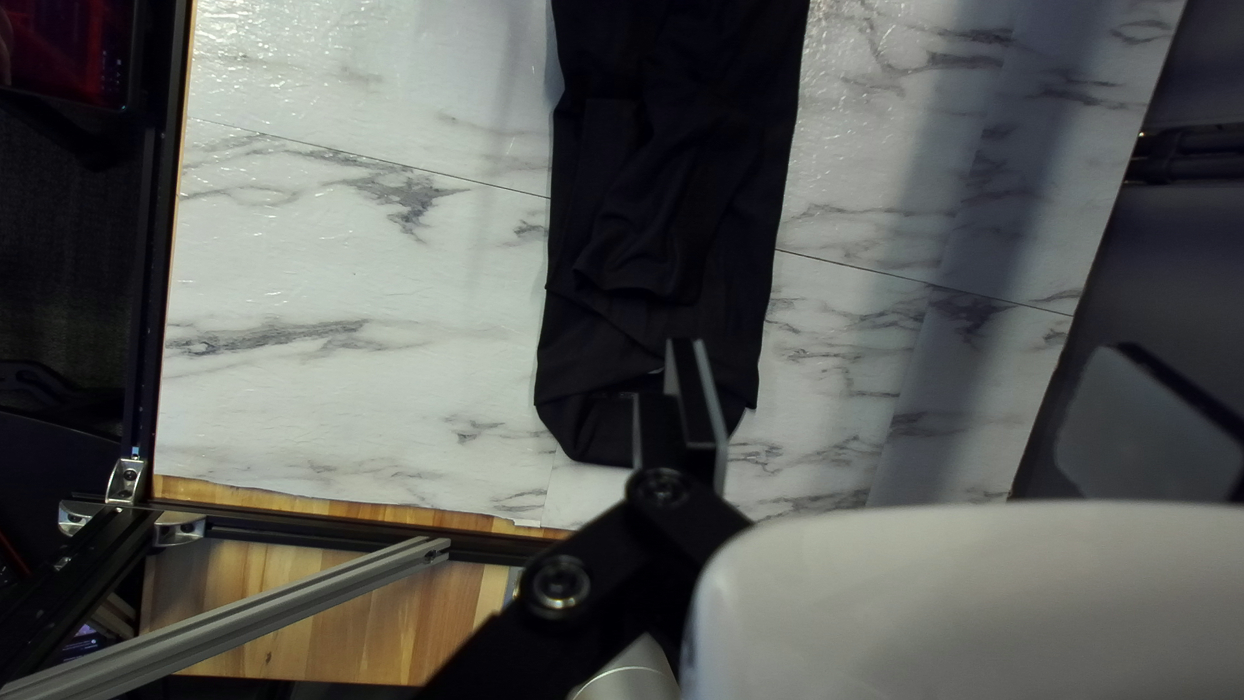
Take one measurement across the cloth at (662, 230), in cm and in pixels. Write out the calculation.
Actual size ≈ 18.8 cm
Edges: (549, 225), (774, 235)
Apparent size = √((774 − 549)² + (235 − 225)²) = 225 px
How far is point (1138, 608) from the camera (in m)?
0.067
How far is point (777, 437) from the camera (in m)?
0.621
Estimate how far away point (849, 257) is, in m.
0.593
